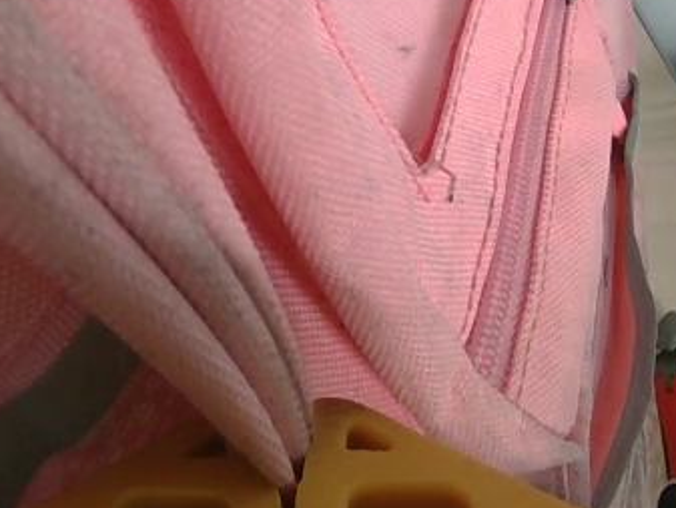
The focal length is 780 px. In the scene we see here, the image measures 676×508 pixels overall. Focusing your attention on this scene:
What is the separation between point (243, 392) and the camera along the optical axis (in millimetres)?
76

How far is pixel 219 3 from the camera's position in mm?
81

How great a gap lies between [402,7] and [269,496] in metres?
0.117

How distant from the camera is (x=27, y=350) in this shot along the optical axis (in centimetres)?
8.2

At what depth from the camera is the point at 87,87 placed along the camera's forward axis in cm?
6.3

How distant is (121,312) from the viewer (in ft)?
0.227

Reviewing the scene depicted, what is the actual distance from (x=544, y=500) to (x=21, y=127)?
5.5 centimetres

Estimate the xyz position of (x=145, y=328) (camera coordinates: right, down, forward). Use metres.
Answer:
(-0.017, 0.007, 0.070)

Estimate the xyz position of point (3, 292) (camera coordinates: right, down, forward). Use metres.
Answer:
(-0.034, 0.004, 0.079)

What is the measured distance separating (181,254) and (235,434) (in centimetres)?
1.9

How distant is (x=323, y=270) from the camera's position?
10.2 centimetres

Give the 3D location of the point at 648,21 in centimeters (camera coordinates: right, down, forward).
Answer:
(33.5, -25.1, 84.1)

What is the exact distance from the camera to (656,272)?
0.671 m

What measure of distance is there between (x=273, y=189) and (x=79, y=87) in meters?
0.034

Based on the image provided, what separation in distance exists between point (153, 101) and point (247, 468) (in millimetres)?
36

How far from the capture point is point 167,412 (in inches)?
3.48

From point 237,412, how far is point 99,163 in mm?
27

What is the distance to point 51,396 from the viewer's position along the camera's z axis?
8.4 cm
